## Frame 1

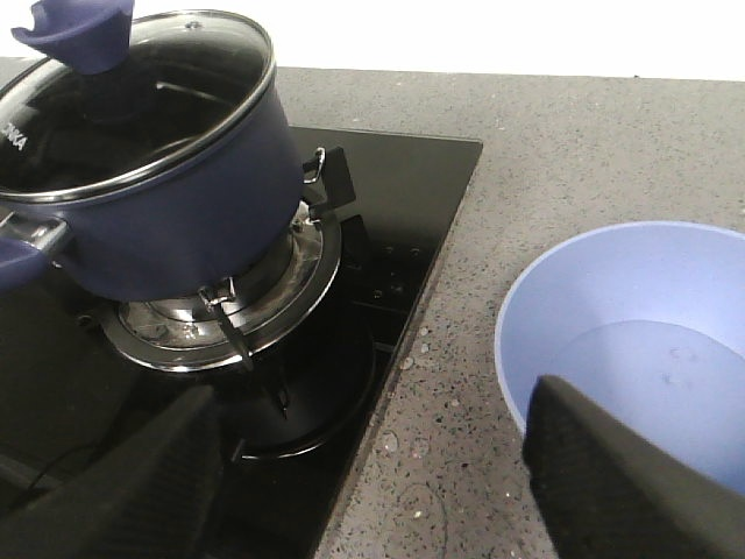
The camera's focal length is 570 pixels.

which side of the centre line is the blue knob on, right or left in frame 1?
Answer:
Left.
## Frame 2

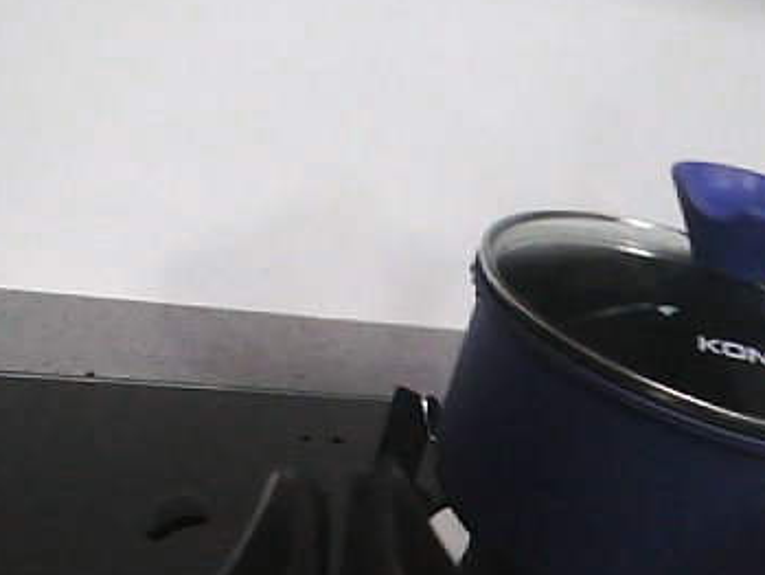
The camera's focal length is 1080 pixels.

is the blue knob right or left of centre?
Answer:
Right.
